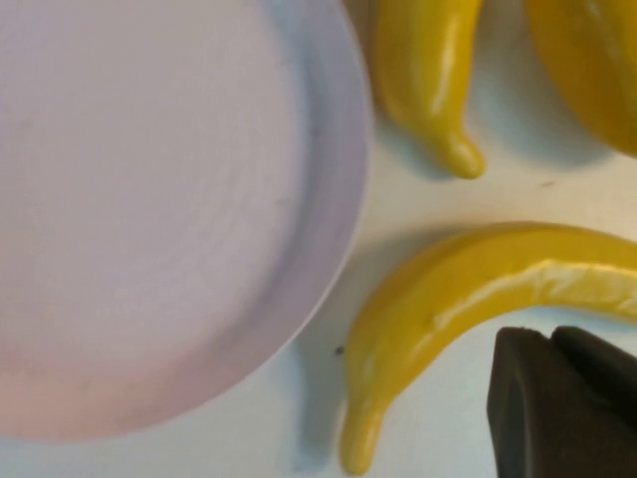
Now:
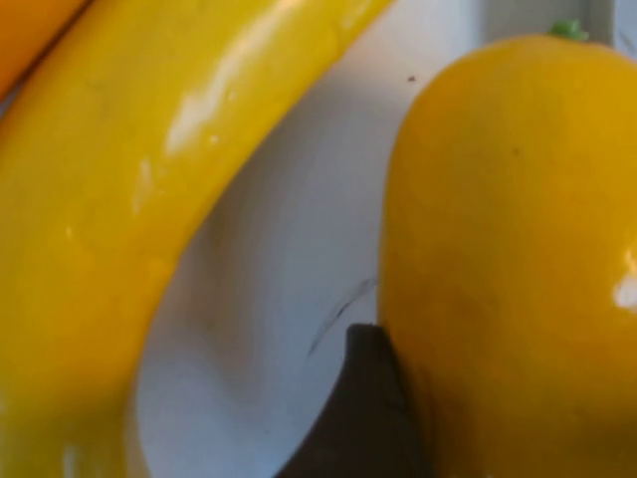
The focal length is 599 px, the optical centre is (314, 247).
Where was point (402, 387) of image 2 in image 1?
on the gripper
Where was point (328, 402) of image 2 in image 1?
on the gripper
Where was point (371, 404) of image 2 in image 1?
on the gripper
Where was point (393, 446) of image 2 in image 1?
on the gripper
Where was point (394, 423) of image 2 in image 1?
on the gripper
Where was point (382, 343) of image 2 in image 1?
on the gripper
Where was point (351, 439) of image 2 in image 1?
on the gripper
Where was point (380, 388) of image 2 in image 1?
on the gripper
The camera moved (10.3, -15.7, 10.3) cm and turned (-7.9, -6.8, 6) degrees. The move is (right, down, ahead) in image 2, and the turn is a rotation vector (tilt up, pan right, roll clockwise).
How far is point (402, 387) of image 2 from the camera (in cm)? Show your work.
In image 1: it moves with the camera, so can't triangulate
Depth by eye ≈ 9.4 cm
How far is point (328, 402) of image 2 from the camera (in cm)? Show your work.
In image 1: it moves with the camera, so can't triangulate
Depth by eye ≈ 8.4 cm
